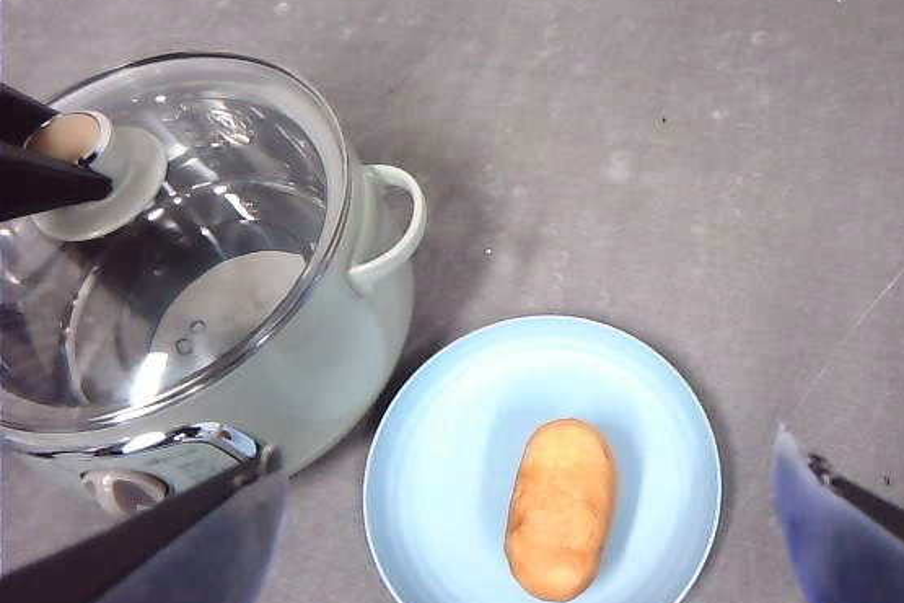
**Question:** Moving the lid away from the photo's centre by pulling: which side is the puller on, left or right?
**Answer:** Left

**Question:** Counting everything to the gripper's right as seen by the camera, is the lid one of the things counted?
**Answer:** No

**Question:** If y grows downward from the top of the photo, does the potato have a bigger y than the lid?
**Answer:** Yes

